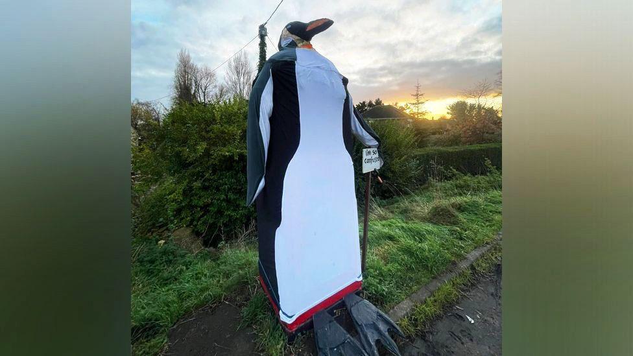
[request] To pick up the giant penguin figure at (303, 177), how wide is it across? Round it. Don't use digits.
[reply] seventy-five centimetres
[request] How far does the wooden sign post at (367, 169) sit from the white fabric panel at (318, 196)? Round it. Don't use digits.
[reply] sixty-six centimetres
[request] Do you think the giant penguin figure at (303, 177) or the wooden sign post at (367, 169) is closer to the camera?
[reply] the giant penguin figure
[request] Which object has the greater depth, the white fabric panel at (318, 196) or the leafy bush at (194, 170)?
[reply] the leafy bush
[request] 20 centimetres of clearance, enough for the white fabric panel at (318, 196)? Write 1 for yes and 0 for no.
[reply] 0
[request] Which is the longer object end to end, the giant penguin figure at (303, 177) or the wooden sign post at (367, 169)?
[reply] the giant penguin figure
